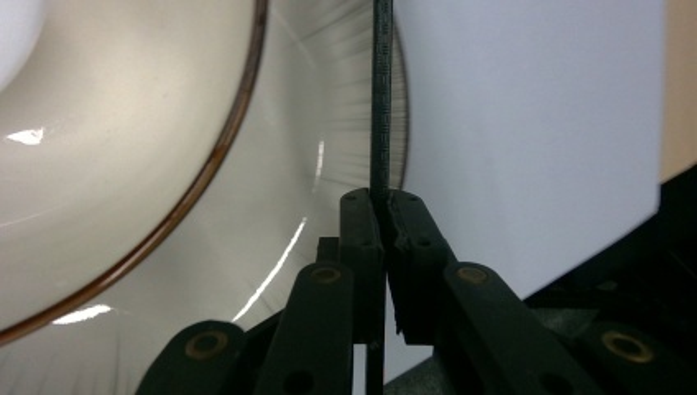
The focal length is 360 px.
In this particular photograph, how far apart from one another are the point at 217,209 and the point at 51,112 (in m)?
0.051

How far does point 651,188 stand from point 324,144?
0.666ft

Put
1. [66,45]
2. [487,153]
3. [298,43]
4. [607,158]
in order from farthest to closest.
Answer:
[607,158]
[487,153]
[298,43]
[66,45]

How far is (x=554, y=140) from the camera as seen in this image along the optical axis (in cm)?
17.5

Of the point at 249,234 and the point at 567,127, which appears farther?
the point at 567,127

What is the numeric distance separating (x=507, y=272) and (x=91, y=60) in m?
0.187

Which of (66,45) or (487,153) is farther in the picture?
(487,153)

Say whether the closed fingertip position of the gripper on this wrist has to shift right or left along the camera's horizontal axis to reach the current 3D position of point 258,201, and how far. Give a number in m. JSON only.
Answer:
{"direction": "left", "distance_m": 0.040}

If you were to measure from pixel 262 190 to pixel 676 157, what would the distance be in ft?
0.881

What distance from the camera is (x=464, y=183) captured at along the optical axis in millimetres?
162

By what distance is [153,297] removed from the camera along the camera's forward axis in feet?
0.392

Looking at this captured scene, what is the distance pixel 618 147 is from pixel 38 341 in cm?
26.3

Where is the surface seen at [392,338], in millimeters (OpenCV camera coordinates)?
(20, 65, 164)

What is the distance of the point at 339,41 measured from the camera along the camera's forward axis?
0.116m

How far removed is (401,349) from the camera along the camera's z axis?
168 mm

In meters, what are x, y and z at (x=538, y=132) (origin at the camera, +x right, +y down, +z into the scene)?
(0.091, -0.031, 0.171)

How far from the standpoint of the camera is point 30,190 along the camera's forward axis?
0.094 metres

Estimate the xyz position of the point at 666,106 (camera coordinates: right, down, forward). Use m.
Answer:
(0.190, -0.054, 0.212)

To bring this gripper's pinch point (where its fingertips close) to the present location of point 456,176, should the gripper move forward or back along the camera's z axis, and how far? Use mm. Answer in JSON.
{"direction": "forward", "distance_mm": 47}

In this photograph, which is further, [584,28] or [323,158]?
[584,28]

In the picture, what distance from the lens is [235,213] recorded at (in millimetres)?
124

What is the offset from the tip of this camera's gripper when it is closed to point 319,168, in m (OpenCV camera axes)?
(-0.019, -0.017, 0.015)

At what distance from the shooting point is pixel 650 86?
190mm

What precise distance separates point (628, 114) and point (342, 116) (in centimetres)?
16.5

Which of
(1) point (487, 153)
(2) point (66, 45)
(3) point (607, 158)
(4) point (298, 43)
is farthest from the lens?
(3) point (607, 158)

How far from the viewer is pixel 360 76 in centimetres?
12.1

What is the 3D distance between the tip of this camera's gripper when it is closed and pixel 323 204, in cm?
2.6
